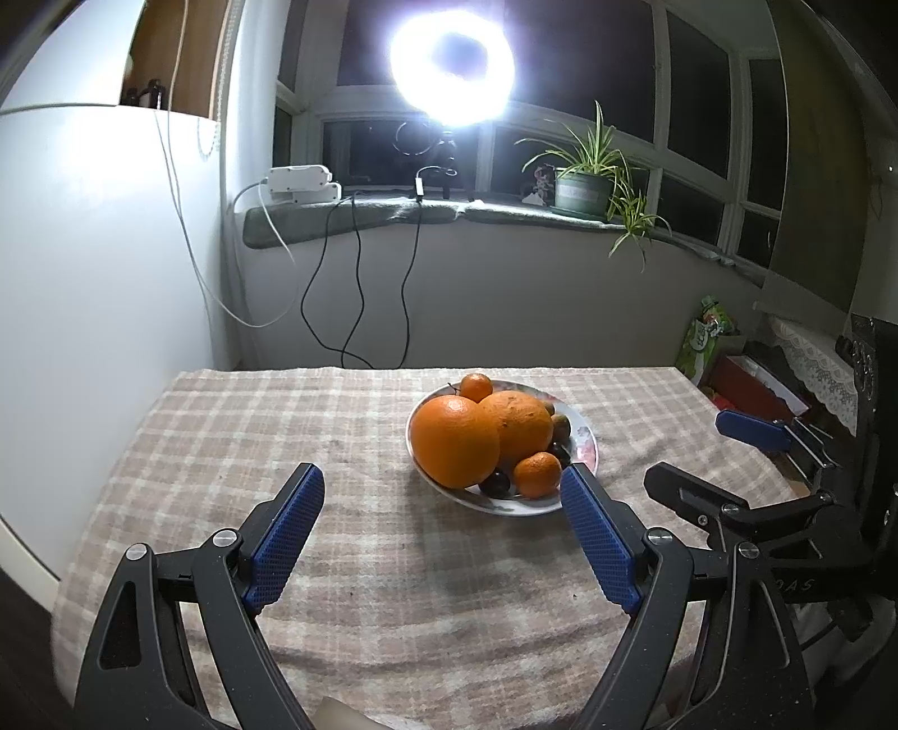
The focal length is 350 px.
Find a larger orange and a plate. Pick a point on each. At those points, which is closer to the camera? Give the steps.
Larger orange: at (453, 437), depth ≈ 23.3 cm
Plate: at (581, 445), depth ≈ 30.6 cm
Comparison: 23.3 < 30.6
Closer: larger orange
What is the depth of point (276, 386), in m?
0.395
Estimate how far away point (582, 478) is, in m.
0.102
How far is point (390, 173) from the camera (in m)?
1.254
